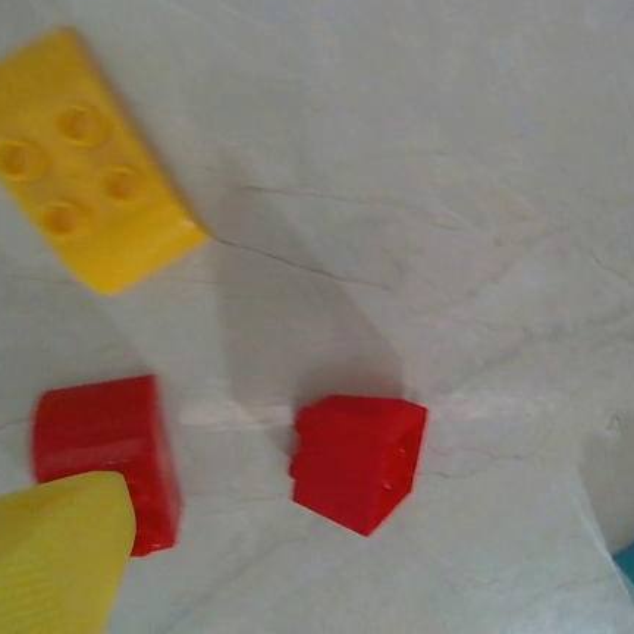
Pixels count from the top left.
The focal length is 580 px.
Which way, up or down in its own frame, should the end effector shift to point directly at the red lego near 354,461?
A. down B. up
A

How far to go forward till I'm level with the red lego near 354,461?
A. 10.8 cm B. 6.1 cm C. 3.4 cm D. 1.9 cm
B

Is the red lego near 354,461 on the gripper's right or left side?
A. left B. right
A

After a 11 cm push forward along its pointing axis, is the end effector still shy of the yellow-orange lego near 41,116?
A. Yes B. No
B

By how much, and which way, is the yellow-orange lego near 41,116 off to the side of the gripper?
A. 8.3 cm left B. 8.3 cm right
A

